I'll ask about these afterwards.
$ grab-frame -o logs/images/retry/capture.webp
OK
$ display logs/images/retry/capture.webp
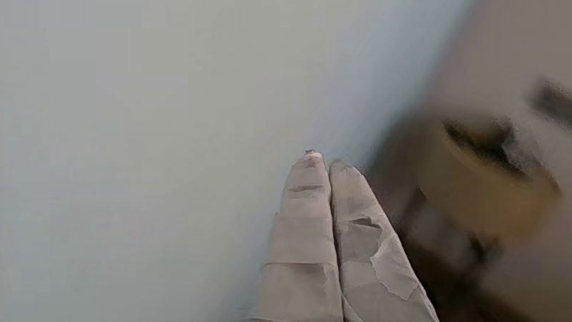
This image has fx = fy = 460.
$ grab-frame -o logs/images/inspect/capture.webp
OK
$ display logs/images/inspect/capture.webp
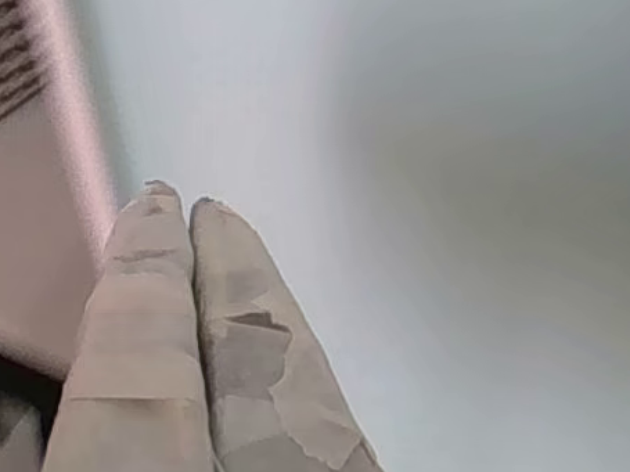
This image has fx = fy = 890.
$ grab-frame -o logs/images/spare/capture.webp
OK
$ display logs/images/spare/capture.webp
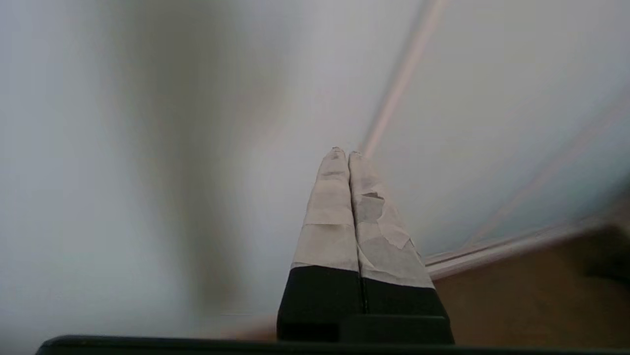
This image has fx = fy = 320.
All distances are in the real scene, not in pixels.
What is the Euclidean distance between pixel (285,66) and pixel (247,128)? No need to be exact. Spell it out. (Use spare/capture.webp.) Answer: eight centimetres
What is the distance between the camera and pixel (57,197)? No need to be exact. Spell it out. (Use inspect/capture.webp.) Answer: sixty-three centimetres
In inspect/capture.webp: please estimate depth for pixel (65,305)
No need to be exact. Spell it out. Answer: fifty-six centimetres
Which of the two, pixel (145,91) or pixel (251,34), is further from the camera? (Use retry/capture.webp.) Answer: pixel (251,34)
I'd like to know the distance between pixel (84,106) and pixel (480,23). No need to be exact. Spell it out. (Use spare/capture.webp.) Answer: forty-two centimetres
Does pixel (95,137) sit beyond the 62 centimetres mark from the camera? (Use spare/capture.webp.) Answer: nope
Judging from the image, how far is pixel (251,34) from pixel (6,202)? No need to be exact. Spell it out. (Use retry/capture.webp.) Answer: thirty-three centimetres
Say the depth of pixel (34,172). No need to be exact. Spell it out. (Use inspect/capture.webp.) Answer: sixty-five centimetres
